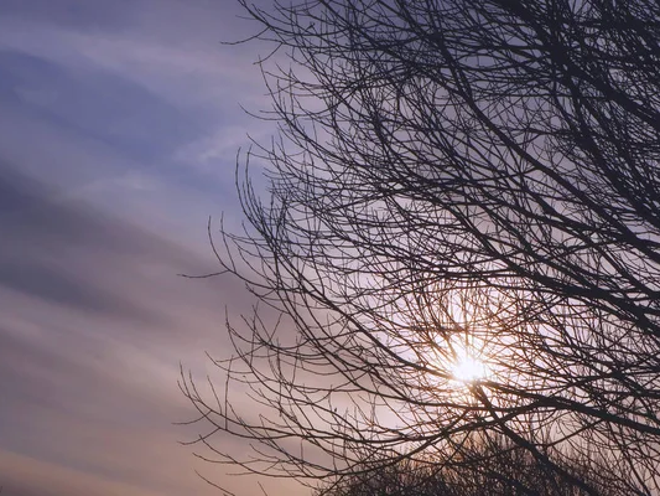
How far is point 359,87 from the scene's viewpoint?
4818 millimetres

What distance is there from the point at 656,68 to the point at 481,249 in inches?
51.6

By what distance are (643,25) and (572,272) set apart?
1323mm

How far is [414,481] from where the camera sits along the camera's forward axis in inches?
198

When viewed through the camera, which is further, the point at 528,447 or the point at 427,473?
the point at 427,473

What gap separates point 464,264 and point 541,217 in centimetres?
48

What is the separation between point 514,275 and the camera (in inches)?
167

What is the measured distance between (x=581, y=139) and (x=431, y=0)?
1.24 metres

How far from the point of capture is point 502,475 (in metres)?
4.37

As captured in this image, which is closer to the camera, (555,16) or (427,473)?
(555,16)

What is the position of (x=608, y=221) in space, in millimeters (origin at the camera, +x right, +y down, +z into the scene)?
(1435, -137, 4162)

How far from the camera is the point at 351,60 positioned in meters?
4.87

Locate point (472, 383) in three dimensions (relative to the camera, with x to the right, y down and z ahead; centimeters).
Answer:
(77, 74, 439)

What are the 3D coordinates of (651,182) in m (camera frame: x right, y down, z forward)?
(1.59, -0.32, 3.98)

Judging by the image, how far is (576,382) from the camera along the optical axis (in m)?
4.12

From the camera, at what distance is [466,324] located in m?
4.42

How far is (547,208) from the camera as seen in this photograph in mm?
4278

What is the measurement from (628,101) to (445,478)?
272 cm

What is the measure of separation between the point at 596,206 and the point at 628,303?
51cm

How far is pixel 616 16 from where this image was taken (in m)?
4.20
